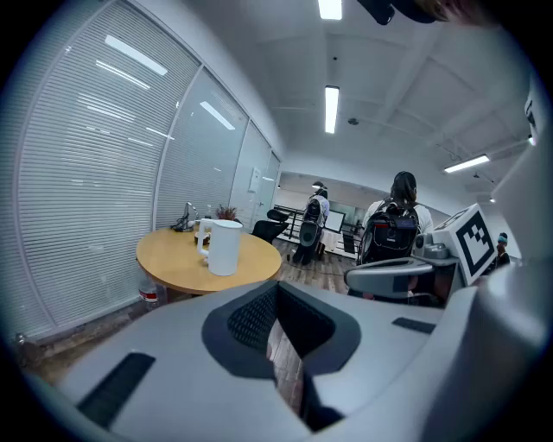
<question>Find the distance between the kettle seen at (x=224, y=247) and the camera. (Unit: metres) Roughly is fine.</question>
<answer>~0.54 metres</answer>
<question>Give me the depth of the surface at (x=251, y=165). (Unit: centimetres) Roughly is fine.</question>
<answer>~218 centimetres</answer>
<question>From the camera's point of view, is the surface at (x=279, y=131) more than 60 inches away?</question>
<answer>Yes</answer>
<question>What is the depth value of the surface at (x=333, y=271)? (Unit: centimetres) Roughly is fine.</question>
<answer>~246 centimetres</answer>
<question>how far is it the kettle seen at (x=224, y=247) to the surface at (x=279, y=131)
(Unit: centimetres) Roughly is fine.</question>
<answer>~327 centimetres</answer>
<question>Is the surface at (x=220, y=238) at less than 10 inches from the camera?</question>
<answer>No</answer>
